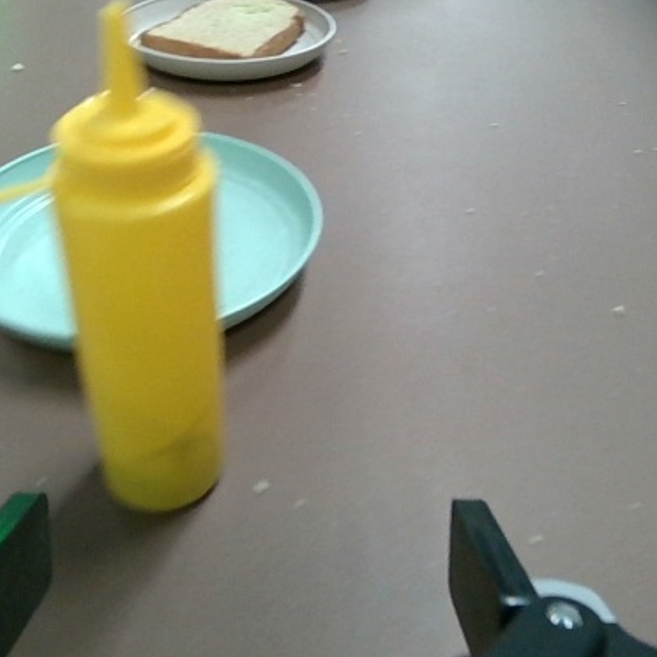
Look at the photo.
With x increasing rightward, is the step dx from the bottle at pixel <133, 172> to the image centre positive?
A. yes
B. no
A

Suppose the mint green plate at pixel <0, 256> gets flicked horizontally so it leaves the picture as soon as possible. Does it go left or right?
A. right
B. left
B

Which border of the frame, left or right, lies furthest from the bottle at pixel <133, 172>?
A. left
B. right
B

